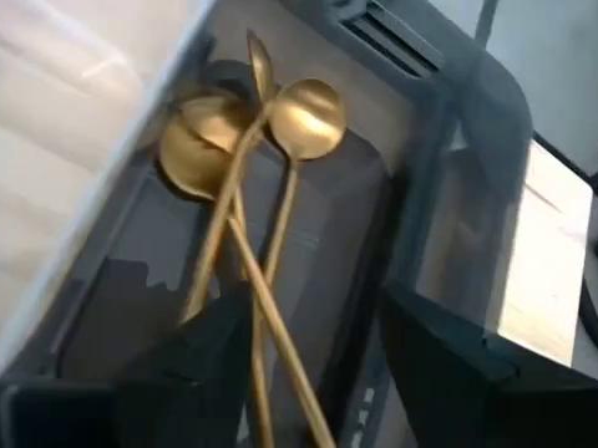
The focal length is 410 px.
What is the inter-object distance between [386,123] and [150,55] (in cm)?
13.4

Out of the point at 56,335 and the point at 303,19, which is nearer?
the point at 56,335

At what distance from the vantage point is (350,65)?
23.5 cm

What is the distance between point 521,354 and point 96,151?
0.16 m

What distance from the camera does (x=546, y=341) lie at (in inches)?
10.87

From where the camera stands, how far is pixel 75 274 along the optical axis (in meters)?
0.15

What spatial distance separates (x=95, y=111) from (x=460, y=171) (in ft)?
0.64

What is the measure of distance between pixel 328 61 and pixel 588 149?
6.876 ft

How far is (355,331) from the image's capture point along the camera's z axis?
0.21 meters

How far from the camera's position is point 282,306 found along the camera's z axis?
0.19 meters

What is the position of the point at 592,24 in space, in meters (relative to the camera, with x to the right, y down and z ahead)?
(1.487, -1.014, 2.088)

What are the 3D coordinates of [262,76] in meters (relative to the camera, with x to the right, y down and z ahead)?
(-0.017, -0.069, 0.189)

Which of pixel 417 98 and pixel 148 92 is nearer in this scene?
pixel 148 92

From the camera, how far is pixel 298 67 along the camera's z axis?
0.715ft

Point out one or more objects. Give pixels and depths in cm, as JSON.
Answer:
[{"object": "gold spoons", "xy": [308, 121], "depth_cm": 19.9}, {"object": "black bin", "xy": [343, 237], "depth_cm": 21.5}]

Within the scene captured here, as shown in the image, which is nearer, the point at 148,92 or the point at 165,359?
the point at 165,359

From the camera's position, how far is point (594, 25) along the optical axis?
2098 mm

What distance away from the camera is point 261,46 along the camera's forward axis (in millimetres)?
196
